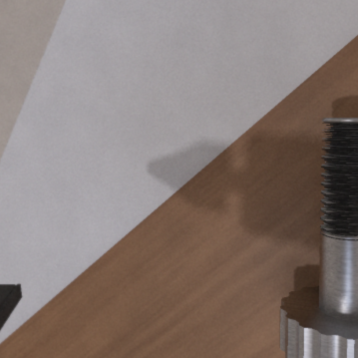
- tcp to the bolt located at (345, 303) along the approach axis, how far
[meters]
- 0.029 meters
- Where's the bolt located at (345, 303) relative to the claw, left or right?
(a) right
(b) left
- a
